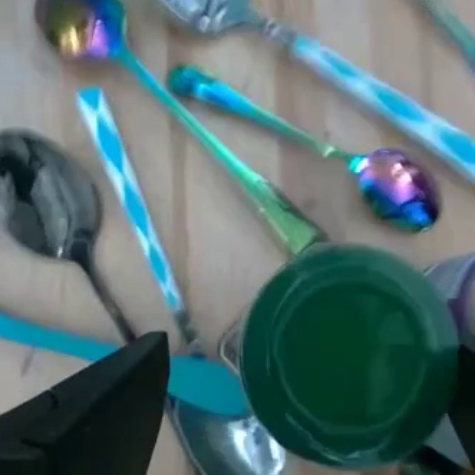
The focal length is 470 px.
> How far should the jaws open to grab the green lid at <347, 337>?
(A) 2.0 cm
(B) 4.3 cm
B
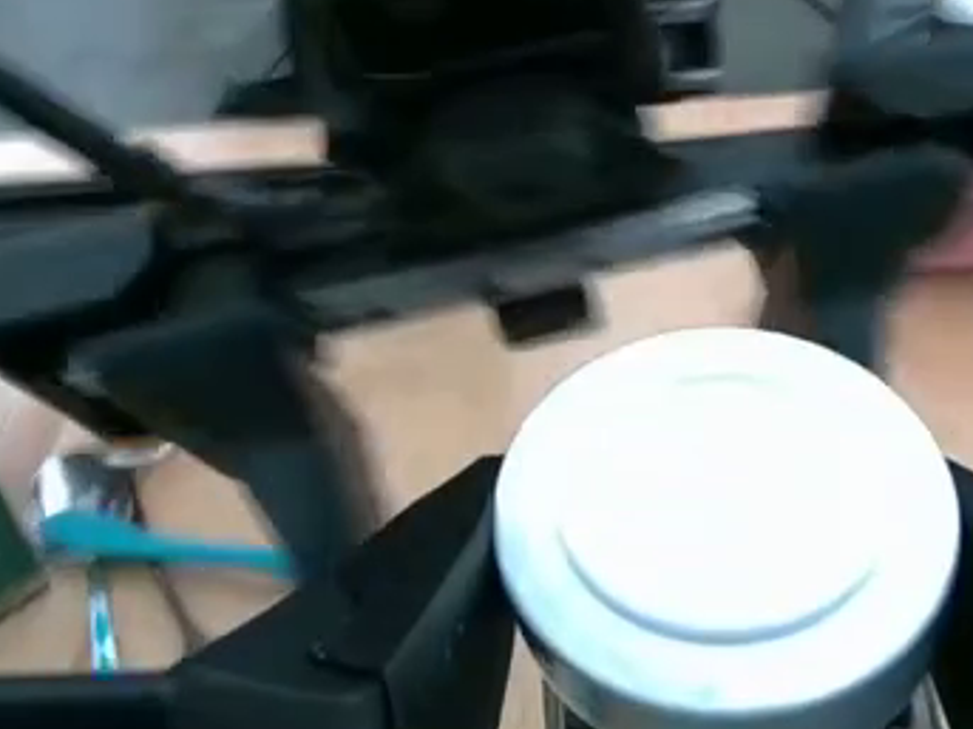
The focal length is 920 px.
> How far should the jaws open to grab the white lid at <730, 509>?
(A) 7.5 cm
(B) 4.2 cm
B
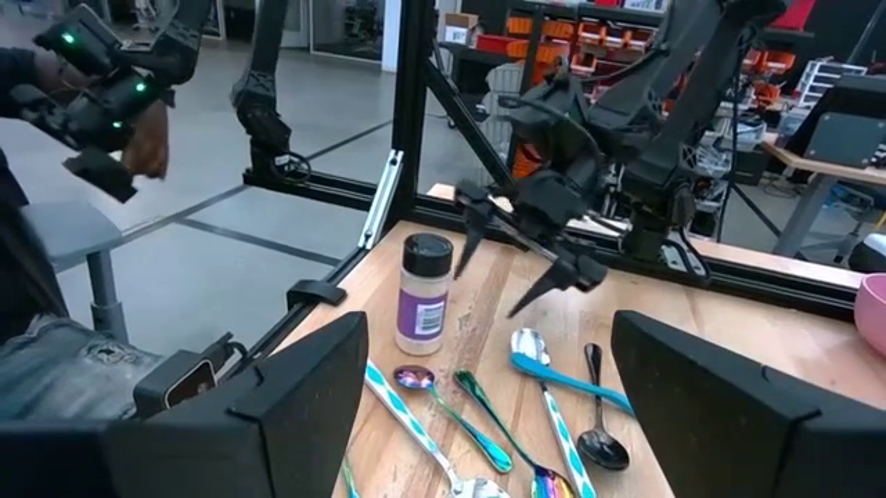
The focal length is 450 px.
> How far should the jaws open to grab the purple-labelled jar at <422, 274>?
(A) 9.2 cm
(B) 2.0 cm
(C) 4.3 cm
C
